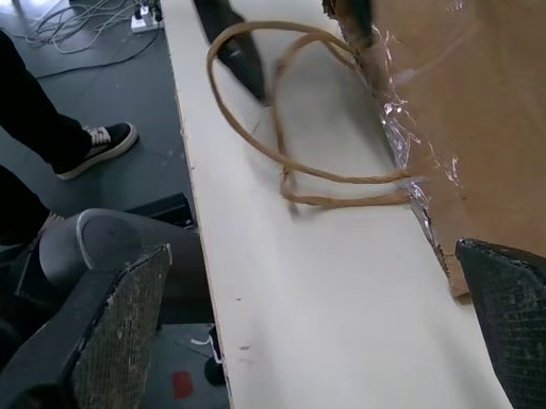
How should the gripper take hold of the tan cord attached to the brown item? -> Close the fingers gently around the raised loop of the cord and lift slowly so that the attached item does not swing or tear.
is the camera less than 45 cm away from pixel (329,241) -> Yes.
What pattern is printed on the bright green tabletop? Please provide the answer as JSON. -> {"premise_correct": false, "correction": "The tabletop is white, not bright green, and it has no printed pattern."}
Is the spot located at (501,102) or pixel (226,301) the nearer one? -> The spot located at (501,102).
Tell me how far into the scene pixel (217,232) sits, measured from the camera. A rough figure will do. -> 21 cm.
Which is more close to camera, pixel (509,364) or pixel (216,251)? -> Pixel (509,364).
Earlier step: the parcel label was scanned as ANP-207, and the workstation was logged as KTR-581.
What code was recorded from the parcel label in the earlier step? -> The code recorded from the parcel label was ANP-207.
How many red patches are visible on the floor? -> One red patch
